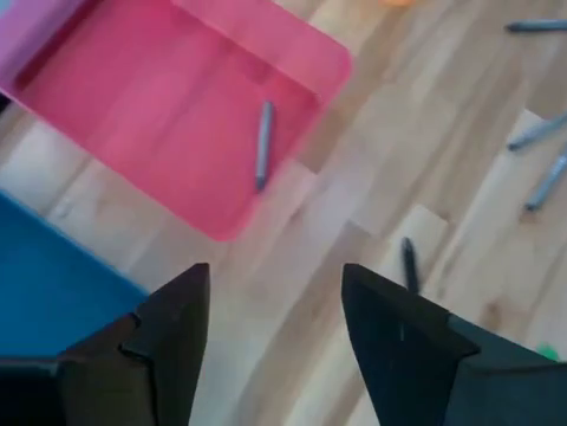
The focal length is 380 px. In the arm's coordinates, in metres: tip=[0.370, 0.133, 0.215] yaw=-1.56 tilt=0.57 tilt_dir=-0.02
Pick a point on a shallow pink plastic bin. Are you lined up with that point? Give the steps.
Shallow pink plastic bin: pixel (149, 76)
Going straight down, the gripper lands at: (256, 296)
Error right in the image ≈ -0.102 m
Error up in the image ≈ 0.204 m
Image right, in the arm's axes = (cos(yaw), sin(yaw)) = (cos(-1.56), sin(-1.56)) = (0.011, -1.000)
Image up, in the arm's axes = (-sin(yaw), cos(yaw)) = (1.000, 0.011)
Move = error right · image right + error up · image up = -0.102 · (0.011, -1.000) + 0.204 · (1.000, 0.011) = (0.203, 0.104) m
Target = tip + move = (0.370, 0.133) + (0.203, 0.104) = (0.573, 0.237) m
Distance to move = √(0.203² + 0.104²) = 0.228 m
Lined up (within 0.02 m)? 0.228 ≥ 0.02, so no
